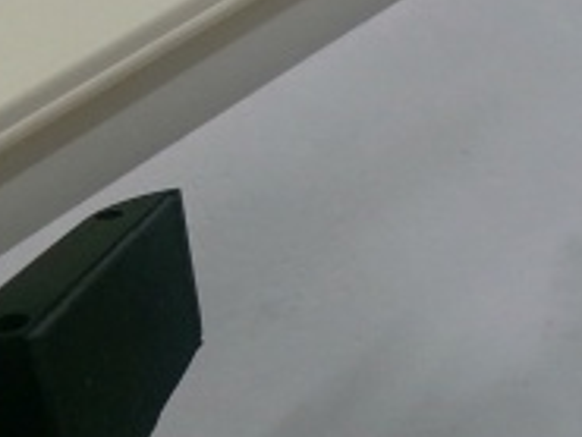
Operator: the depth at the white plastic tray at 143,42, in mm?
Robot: 199 mm
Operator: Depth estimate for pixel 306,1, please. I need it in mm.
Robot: 200 mm
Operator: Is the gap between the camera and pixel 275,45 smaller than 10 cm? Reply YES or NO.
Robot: NO
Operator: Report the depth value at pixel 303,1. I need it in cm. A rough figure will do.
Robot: 20 cm
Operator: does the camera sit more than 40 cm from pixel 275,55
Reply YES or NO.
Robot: NO
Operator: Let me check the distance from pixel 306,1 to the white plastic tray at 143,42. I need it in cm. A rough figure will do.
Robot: 5 cm
